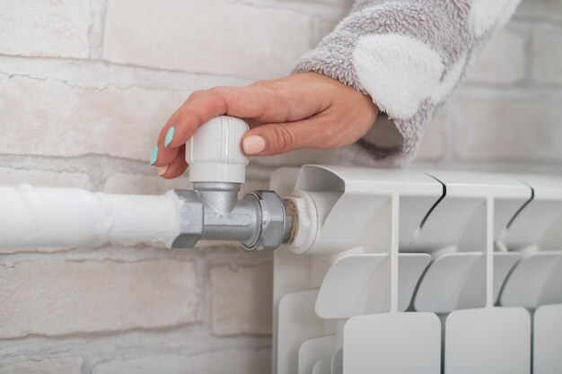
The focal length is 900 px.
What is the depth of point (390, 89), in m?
0.597
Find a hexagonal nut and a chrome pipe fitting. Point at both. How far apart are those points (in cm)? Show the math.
Hexagonal nut: pixel (268, 221), depth ≈ 56.8 cm
Chrome pipe fitting: pixel (232, 216), depth ≈ 55.8 cm
Offset across the image ≈ 2.2 cm
Depth offset = 56.8 - 55.8 = 1.0 cm
Straight-line distance = √(offset across the image² + depth offset²) = √(2.2² + 1.0²) = 2.4 cm
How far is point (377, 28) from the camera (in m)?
0.608
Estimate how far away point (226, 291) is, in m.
0.675
